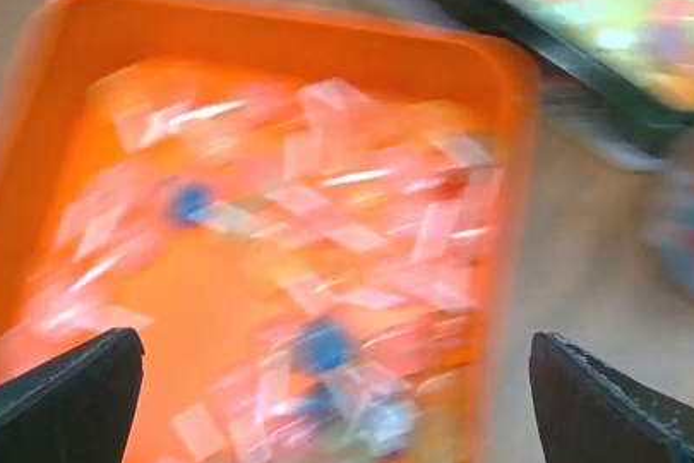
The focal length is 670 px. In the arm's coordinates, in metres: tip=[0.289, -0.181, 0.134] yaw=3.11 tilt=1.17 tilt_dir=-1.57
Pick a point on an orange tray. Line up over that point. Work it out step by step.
Orange tray: at (45, 144)
Spot straight below the gripper: (361, 393)
Error right in the image ~ -0.130 m
Error up in the image ~ 0.098 m
Image right, in the arm's axes = (cos(yaw), sin(yaw)) = (cos(3.11), sin(3.11)) = (-1.000, 0.032)
Image up, in the arm's axes = (-sin(yaw), cos(yaw)) = (-0.032, -1.000)
Move = error right * image right + error up * image up = -0.130 * (-1.000, 0.032) + 0.098 * (-0.032, -1.000) = (0.127, -0.102) m
New position = tip + move = (0.289, -0.181) + (0.127, -0.102) = (0.416, -0.283) m
Length of the move = sqrt(0.127**2 + (-0.102)**2) = 0.163 m
Lined up before the move (within 0.02 m)? 0.163 >= 0.02, so no
